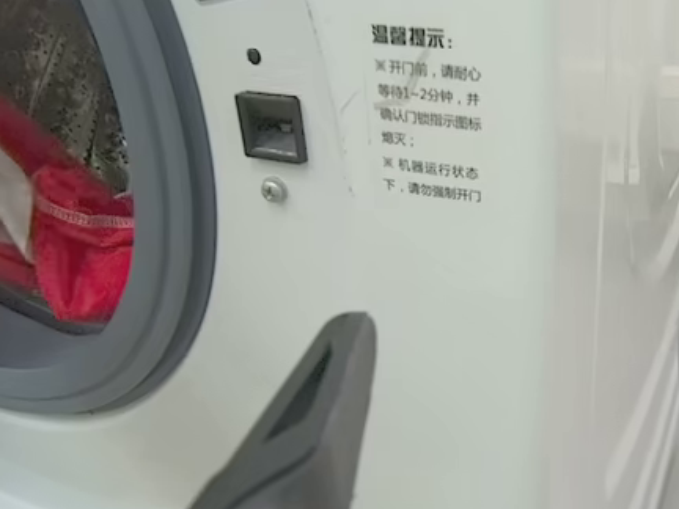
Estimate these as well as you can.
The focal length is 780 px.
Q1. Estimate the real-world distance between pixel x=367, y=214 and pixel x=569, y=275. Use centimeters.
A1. 6

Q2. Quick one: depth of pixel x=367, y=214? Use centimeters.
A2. 22

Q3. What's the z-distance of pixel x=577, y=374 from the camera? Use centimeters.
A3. 25

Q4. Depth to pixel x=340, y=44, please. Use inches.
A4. 8

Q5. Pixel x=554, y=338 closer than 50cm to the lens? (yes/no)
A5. yes

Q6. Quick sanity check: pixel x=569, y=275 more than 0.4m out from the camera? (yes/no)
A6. no

